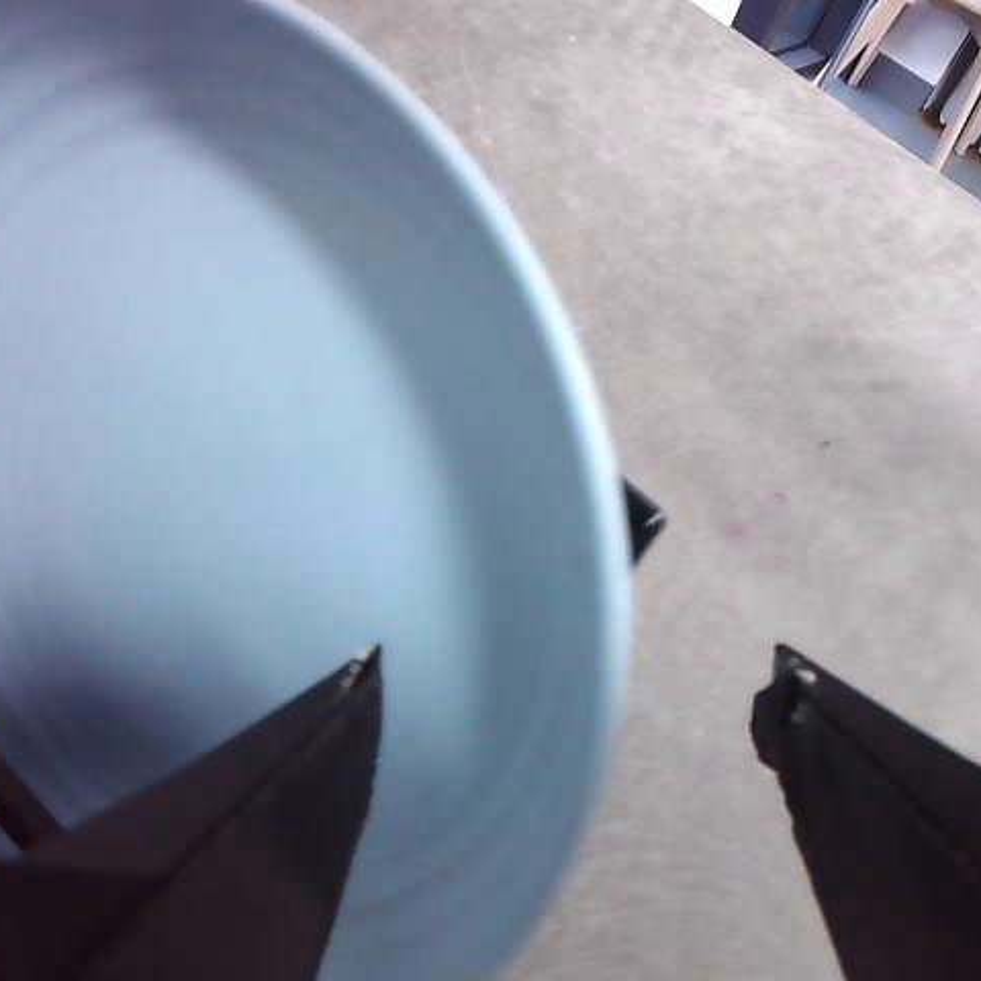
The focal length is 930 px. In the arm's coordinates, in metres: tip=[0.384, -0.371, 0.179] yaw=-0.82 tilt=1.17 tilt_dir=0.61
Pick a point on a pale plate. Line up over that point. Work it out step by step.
Pale plate: pixel (256, 409)
Going straight down, the gripper lands at: (486, 842)
Gap right in the image ≈ -0.061 m
Gap up in the image ≈ 0.077 m
Image right, in the arm's axes = (cos(yaw), sin(yaw)) = (cos(-0.82), sin(-0.82)) = (0.682, -0.731)
Image up, in the arm's axes = (-sin(yaw), cos(yaw)) = (0.731, 0.682)
Move = gap right × image right + gap up × image up = -0.061 × (0.682, -0.731) + 0.077 × (0.731, 0.682) = (0.015, 0.097) m
New position = tip + move = (0.384, -0.371) + (0.015, 0.097) = (0.399, -0.274) m
Length of the move = √(0.015² + 0.097²) = 0.098 m
Lined up already (within 0.02 m)? 0.098 ≥ 0.02, so no
